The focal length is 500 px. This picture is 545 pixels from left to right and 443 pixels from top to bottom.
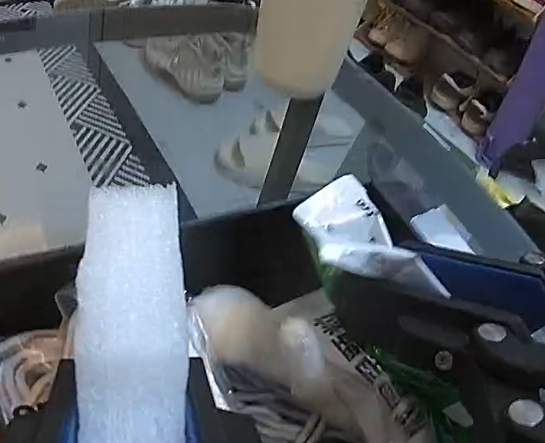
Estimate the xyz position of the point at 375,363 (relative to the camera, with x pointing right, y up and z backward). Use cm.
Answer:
(3.0, -3.8, -13.2)

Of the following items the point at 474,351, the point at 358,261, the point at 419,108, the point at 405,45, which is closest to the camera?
the point at 474,351

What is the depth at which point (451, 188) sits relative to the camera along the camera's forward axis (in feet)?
1.266

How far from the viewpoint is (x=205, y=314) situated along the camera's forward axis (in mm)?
146

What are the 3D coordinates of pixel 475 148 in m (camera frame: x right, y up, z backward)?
(0.624, 0.216, -1.410)

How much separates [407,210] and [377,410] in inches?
8.17

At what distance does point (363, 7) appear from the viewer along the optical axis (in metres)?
0.344

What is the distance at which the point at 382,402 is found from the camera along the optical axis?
0.128 meters

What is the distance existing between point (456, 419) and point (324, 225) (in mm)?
67

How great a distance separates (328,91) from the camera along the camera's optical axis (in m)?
0.402

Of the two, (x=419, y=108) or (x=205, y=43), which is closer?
(x=205, y=43)

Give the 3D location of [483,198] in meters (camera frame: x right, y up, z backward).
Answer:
(0.171, 0.019, -0.375)

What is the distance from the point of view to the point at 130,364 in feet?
0.297

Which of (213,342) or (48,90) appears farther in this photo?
(48,90)

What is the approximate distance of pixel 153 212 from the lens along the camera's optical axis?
4.56 inches

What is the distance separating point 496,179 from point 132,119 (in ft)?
1.780

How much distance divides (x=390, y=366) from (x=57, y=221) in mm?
178

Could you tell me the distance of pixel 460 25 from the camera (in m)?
1.412

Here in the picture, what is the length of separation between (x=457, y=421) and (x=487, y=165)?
4.398 feet

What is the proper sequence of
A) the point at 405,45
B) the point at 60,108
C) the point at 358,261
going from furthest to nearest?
1. the point at 405,45
2. the point at 60,108
3. the point at 358,261

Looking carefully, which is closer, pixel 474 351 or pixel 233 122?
pixel 474 351

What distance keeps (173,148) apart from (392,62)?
5.034ft

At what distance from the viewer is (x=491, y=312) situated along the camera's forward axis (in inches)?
4.28
